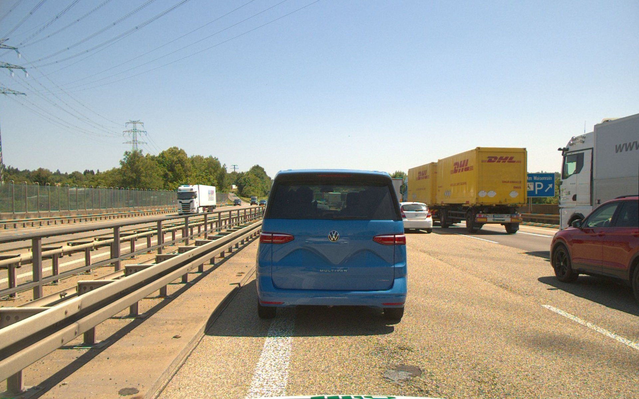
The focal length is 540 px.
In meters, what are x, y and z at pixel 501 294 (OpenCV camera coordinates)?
(2.91, 1.54, 8.88)

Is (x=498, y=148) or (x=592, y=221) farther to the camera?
(x=498, y=148)

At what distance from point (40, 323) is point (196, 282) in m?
5.84

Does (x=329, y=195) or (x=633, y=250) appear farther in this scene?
(x=633, y=250)

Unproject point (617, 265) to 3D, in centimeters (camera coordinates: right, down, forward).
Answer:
(474, 107, 872)

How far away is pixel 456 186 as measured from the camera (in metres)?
29.6

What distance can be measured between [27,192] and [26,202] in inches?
31.5

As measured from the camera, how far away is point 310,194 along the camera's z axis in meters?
6.44

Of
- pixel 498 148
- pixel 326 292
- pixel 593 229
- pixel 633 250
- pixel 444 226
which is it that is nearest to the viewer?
pixel 326 292

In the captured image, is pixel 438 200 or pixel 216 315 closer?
pixel 216 315

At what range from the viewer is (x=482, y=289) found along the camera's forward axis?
9328mm

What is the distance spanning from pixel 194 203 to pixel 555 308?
69.1m

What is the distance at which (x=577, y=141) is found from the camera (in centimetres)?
1657

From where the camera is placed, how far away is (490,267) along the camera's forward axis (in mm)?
12619

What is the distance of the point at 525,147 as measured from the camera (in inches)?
1036

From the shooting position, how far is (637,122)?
1332 cm

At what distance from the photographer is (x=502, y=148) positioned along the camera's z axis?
2627 centimetres

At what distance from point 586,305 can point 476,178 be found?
18525mm

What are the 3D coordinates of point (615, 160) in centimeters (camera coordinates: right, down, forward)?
(777, -90, 1434)

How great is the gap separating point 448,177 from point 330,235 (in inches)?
1023

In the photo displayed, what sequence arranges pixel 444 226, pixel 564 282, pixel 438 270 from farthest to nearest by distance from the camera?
pixel 444 226, pixel 438 270, pixel 564 282

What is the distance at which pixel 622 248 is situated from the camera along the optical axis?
8553 millimetres

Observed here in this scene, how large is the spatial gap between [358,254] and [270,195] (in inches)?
48.0
